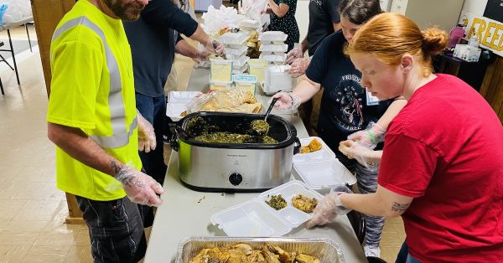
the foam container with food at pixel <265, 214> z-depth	2.09 m
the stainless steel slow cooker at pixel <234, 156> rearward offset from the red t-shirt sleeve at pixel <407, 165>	0.49 m
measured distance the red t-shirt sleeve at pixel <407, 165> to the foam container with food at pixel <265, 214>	0.69 m
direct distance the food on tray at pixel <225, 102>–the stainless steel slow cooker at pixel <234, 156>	0.76 m
